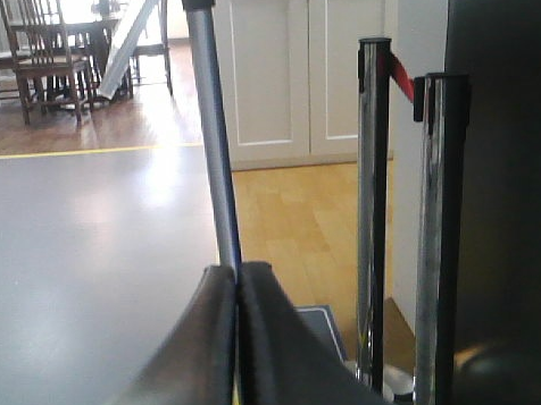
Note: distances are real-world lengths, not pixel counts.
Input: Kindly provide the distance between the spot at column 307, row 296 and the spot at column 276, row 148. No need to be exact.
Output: Somewhere around 1.0 meters.
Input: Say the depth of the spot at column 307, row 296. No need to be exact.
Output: Close to 1.8 meters.
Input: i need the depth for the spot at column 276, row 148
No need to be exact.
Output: I'd say 2.7 meters.
